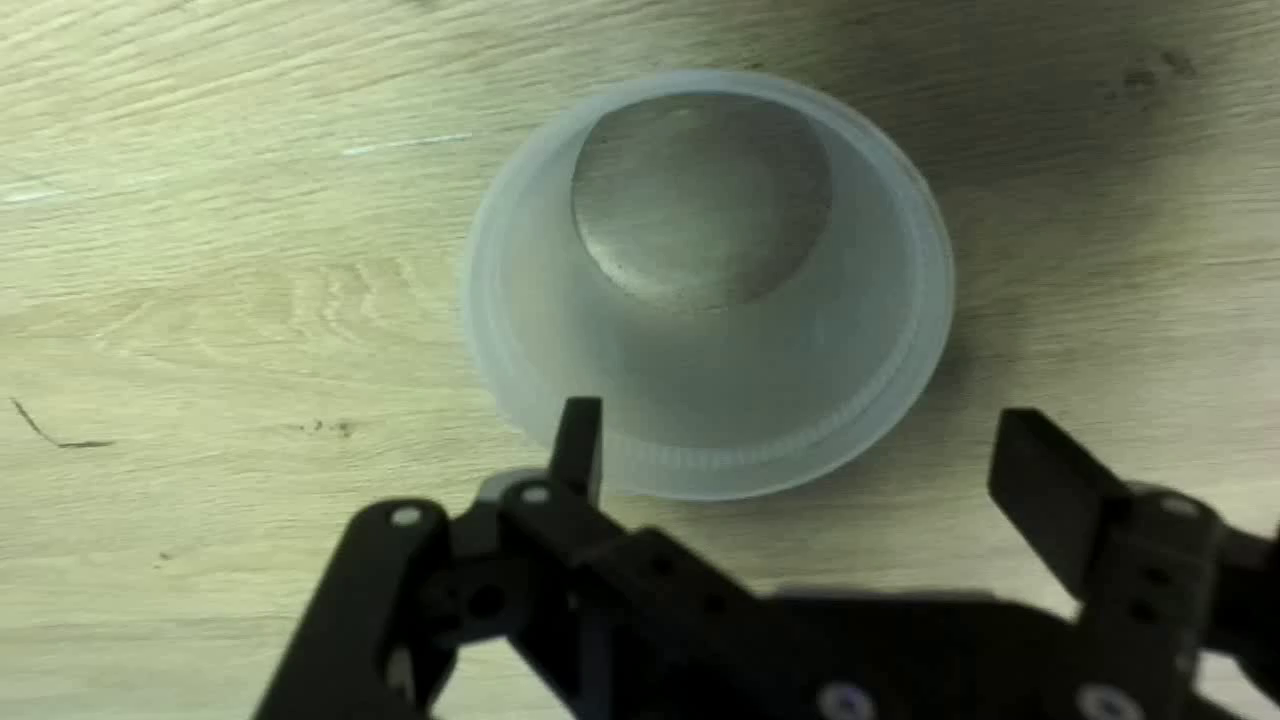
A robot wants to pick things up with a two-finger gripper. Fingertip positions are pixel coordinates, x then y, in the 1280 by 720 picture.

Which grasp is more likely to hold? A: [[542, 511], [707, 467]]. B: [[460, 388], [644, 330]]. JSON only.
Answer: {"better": "B", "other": "finger_hits_object"}

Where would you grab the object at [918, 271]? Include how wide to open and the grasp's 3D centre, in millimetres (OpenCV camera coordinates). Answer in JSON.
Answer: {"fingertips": [[809, 238], [1003, 210]], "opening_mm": 48, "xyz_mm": [66, -35, 186]}

